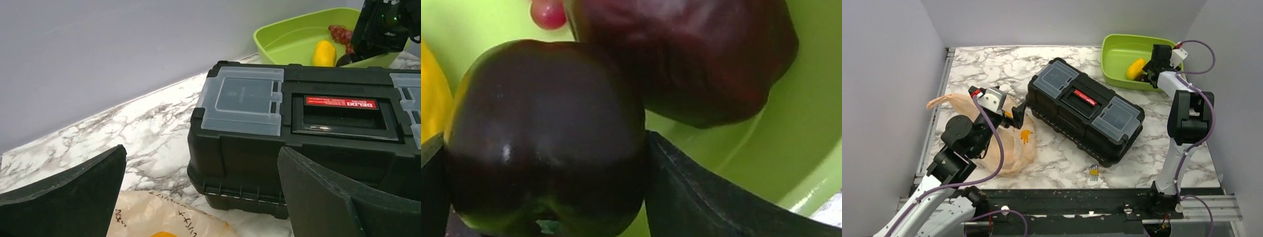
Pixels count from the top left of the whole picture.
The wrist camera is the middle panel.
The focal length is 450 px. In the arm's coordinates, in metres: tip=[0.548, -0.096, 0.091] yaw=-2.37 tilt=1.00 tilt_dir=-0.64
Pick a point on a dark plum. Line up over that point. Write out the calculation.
Dark plum: pixel (541, 113)
Going straight down, the gripper lands at: (548, 144)
Gap right in the picture: about 0.007 m
Gap up in the picture: about 0.009 m
Picture right, in the arm's axes = (cos(yaw), sin(yaw)) = (cos(-2.37), sin(-2.37)) = (-0.717, -0.697)
Picture up, in the arm's axes = (-sin(yaw), cos(yaw)) = (0.697, -0.717)
Move = gap right * picture right + gap up * picture up = 0.007 * (-0.717, -0.697) + 0.009 * (0.697, -0.717) = (0.001, -0.011) m
New position = tip + move = (0.548, -0.096) + (0.001, -0.011) = (0.549, -0.107) m
Length of the move = sqrt(0.001^2 + (-0.011)^2) = 0.011 m
Lined up before moving (within 0.02 m)? 0.011 < 0.02, so yes
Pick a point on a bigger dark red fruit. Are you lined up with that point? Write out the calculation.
Bigger dark red fruit: pixel (684, 19)
Going straight down, the gripper lands at: (548, 144)
Gap right in the picture: about 0.045 m
Gap up in the picture: about 0.039 m
Picture right, in the arm's axes = (cos(yaw), sin(yaw)) = (cos(-2.37), sin(-2.37)) = (-0.717, -0.697)
Picture up, in the arm's axes = (-sin(yaw), cos(yaw)) = (0.697, -0.717)
Move = gap right * picture right + gap up * picture up = 0.045 * (-0.717, -0.697) + 0.039 * (0.697, -0.717) = (-0.005, -0.059) m
New position = tip + move = (0.548, -0.096) + (-0.005, -0.059) = (0.543, -0.155) m
Length of the move = sqrt((-0.005)^2 + (-0.059)^2) = 0.059 m
Lined up (within 0.02 m)? 0.059 >= 0.02, so no
